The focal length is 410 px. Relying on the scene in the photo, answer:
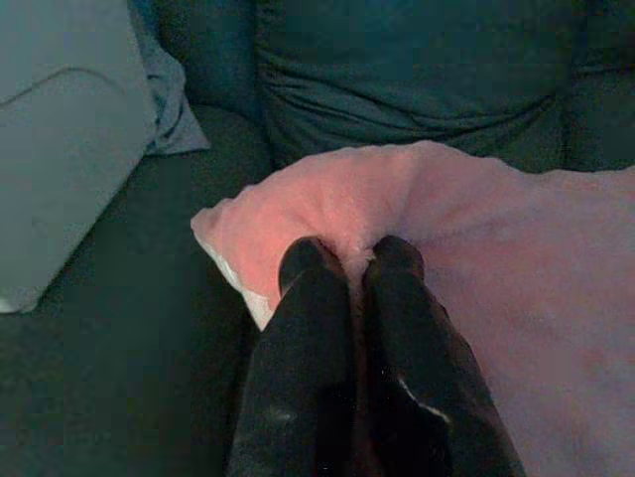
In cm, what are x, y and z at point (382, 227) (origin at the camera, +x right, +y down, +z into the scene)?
(1.4, -0.3, 9.4)

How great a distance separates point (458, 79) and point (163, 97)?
422mm

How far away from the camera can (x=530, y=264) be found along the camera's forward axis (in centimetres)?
11.8

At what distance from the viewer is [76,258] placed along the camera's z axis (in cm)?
36.1

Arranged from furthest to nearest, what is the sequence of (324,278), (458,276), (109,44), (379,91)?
(379,91)
(109,44)
(458,276)
(324,278)

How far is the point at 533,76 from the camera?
62.5cm

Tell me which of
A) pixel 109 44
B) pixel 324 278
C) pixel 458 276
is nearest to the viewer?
pixel 324 278

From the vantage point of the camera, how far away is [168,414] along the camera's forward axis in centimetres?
30.0

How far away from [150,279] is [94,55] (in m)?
0.233

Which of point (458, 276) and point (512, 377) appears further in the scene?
point (458, 276)

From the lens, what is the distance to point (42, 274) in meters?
0.325

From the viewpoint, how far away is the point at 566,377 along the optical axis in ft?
0.302

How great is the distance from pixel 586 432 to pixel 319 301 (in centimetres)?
6.3

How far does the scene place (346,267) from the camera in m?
0.087

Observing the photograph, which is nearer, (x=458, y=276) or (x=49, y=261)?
(x=458, y=276)

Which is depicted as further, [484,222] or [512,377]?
[484,222]

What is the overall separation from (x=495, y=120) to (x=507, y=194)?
0.574 m

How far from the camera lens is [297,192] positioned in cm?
11.5

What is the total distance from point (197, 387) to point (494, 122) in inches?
22.44

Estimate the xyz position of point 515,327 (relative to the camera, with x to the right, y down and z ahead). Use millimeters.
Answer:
(49, 22, 101)

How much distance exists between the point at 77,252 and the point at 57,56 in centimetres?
17.0

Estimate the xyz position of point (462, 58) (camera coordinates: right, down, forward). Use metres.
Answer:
(0.207, -0.263, 0.583)

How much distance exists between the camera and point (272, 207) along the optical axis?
12.5cm
